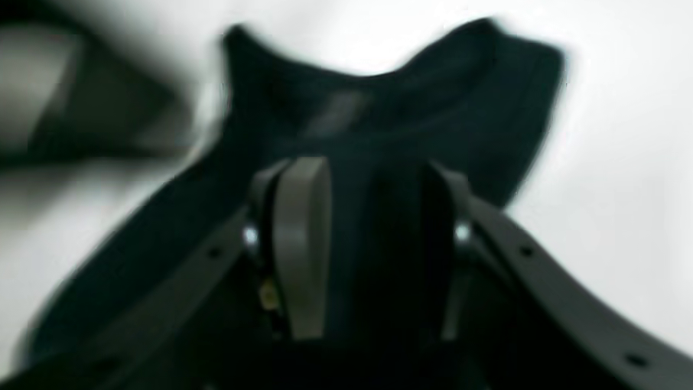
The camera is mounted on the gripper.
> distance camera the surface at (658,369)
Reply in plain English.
It's 4.9 centimeters away.
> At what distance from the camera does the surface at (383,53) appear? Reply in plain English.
About 24.5 centimeters.
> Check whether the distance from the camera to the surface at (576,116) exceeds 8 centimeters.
yep
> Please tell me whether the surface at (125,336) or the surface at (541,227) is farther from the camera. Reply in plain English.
The surface at (541,227) is further away.
